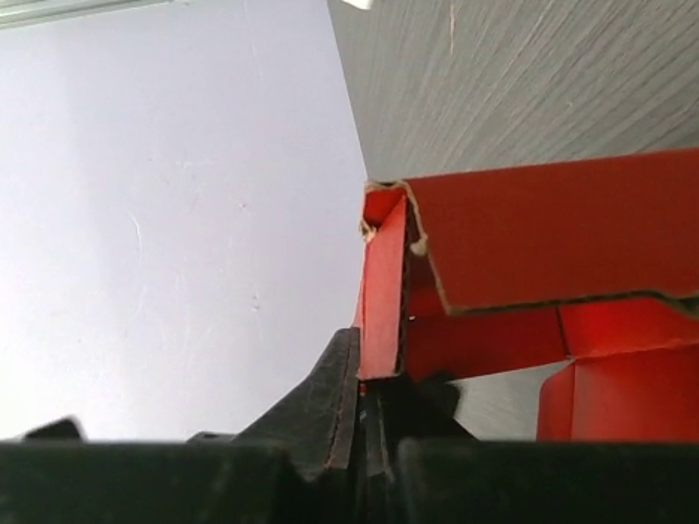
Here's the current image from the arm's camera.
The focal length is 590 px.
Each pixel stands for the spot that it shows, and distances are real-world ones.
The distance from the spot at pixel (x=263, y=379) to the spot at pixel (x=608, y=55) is 0.64 meters.
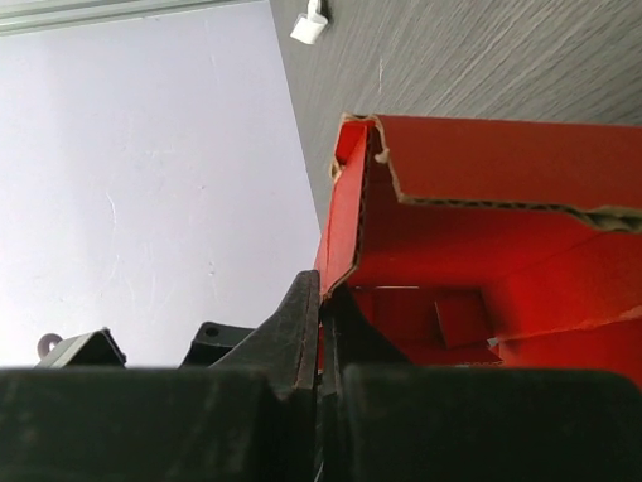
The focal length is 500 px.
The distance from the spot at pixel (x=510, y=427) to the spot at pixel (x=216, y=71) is 0.80 meters.
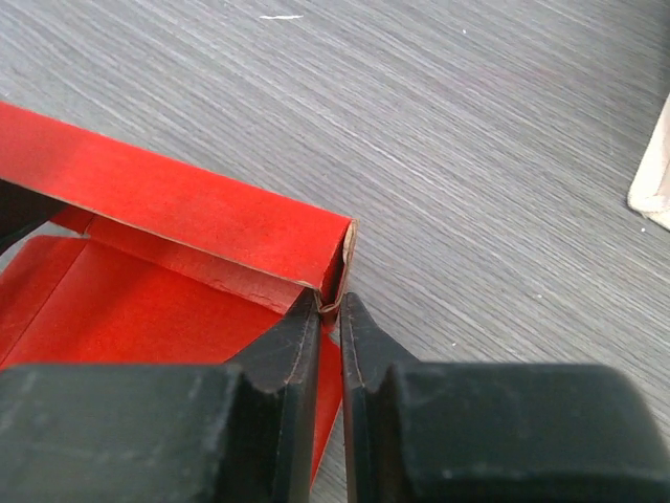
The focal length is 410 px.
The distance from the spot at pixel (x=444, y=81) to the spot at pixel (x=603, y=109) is 0.09 meters.
